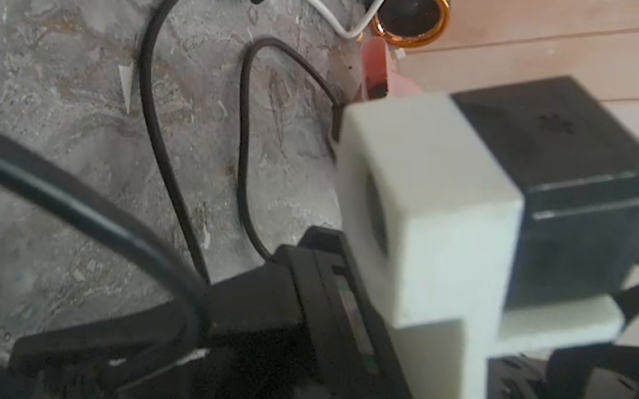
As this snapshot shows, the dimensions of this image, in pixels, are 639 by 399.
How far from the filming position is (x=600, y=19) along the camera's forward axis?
701 millimetres

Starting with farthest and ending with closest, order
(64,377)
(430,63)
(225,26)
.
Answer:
(430,63) → (225,26) → (64,377)

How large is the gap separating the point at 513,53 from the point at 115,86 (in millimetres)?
626

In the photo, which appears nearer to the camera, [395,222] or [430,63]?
[395,222]

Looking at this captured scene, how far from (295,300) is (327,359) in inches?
0.73

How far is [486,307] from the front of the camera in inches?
4.42

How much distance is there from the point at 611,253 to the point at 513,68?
26.38 inches

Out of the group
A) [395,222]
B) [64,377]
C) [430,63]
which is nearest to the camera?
[395,222]

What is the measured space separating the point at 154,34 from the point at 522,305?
0.544 feet

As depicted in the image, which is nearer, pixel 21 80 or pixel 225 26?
pixel 21 80

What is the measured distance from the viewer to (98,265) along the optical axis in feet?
0.649

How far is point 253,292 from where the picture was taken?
0.560 ft

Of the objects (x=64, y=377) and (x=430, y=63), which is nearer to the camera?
(x=64, y=377)

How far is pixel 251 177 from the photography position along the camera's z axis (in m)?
0.320

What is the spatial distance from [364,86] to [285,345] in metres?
0.323

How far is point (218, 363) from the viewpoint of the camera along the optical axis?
0.161 metres

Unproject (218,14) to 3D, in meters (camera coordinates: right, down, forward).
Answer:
(-0.052, -0.090, 0.278)

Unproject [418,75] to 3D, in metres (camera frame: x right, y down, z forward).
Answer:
(0.122, -0.155, 0.768)

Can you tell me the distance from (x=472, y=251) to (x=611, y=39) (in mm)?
691

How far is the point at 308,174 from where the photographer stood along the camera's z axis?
1.333 feet

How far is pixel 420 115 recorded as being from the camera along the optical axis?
115mm

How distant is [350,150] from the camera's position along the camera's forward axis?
0.389ft

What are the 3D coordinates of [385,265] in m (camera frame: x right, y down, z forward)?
(0.010, 0.010, 0.109)
